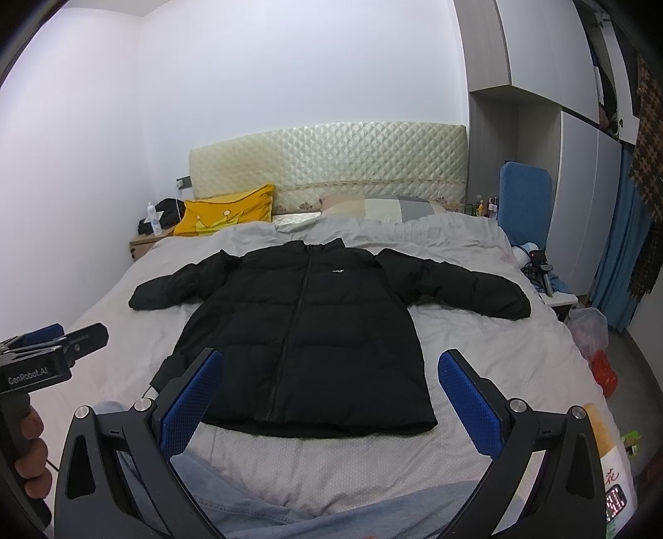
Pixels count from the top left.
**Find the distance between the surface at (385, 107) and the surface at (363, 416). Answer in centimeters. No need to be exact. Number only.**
151

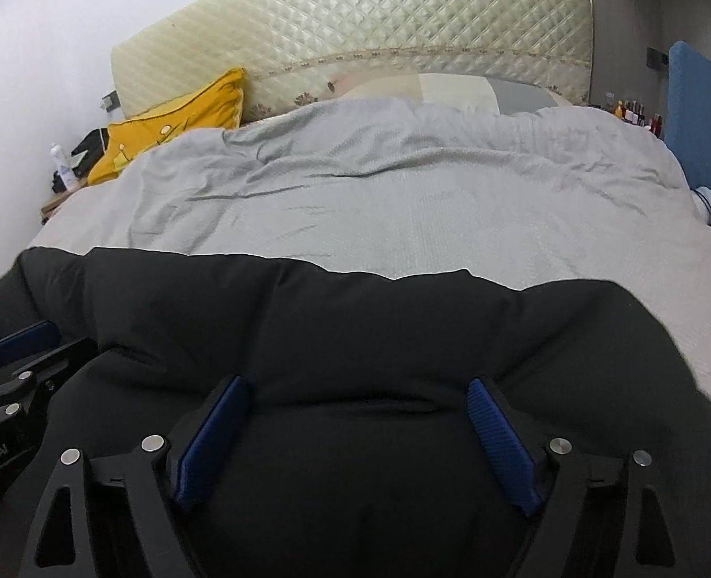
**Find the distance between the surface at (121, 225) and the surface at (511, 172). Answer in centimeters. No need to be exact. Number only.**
65

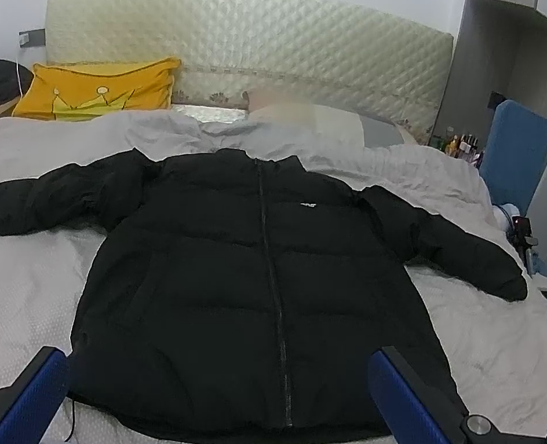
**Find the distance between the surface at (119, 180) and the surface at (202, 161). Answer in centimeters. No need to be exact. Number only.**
22

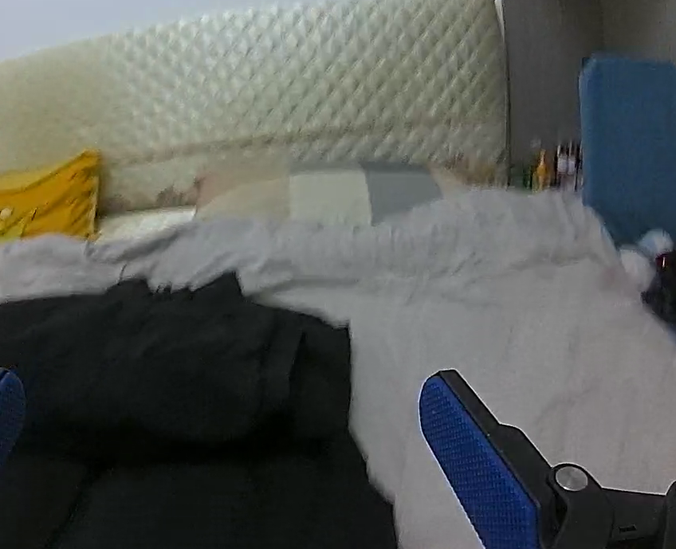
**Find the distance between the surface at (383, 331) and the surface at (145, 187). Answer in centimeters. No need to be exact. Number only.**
90

